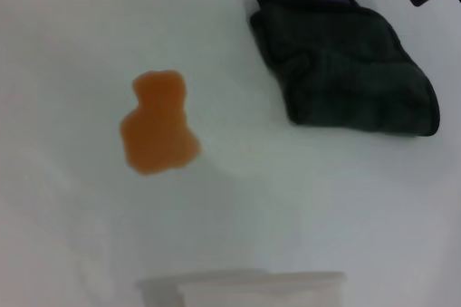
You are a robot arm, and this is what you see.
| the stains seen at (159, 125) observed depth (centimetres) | 29 |
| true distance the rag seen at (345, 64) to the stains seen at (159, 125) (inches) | 5 |
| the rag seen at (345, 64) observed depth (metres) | 0.32 |
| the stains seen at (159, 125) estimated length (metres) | 0.05 |
